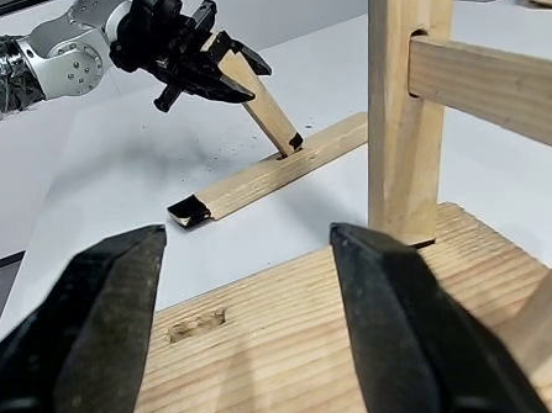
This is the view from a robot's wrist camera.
the loose crossbar near 262,105 camera range: 335 mm
pixel 121,326 camera range: 72 mm
pixel 90,374 camera range: 60 mm
pixel 261,380 camera range: 178 mm
pixel 305,207 camera range: 317 mm
pixel 278,204 camera range: 329 mm
